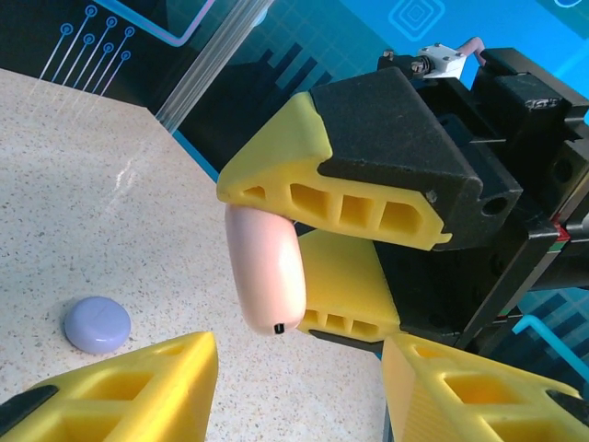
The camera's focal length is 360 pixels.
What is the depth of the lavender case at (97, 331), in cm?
29.2
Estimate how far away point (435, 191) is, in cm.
8.3
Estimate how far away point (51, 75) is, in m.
0.533
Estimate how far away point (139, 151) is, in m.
0.579
